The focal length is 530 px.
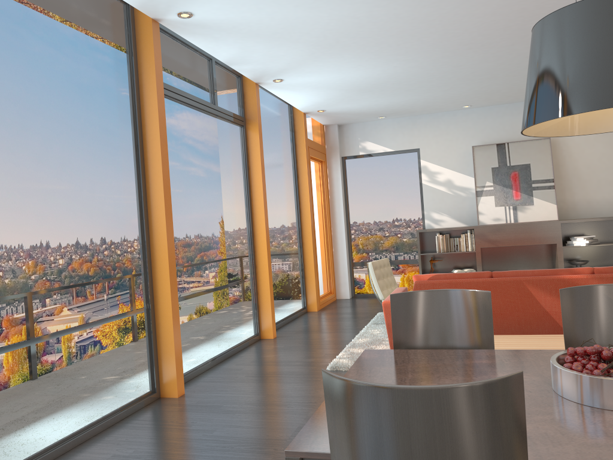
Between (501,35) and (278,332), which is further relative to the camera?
(278,332)

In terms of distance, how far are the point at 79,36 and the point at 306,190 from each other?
491cm

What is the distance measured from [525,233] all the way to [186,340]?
5.60m

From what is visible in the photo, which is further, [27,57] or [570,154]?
[570,154]

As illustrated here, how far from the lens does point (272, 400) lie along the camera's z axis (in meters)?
4.14

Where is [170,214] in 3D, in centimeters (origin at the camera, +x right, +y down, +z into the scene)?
(-114, -9, 447)

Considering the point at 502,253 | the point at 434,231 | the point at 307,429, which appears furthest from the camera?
the point at 434,231

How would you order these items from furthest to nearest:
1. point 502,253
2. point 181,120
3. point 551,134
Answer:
point 502,253
point 181,120
point 551,134

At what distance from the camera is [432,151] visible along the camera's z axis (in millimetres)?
9206

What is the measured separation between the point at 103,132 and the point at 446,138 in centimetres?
651

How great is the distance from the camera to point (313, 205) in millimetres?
8571

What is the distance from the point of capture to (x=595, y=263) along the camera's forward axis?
8345mm

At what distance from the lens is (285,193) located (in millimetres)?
7906

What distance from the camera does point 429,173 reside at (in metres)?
9.23

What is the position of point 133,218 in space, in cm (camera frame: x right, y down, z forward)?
(-140, -6, 429)

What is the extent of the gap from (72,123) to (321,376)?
2.89m

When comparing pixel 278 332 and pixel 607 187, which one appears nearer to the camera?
pixel 278 332

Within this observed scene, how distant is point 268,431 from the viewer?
3507mm

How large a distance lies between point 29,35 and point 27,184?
0.97 m

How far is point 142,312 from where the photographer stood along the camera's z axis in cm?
432

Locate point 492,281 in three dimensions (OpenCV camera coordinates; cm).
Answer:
(153, 46, 435)

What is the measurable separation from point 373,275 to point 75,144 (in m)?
4.11

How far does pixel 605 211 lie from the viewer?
8.43 meters
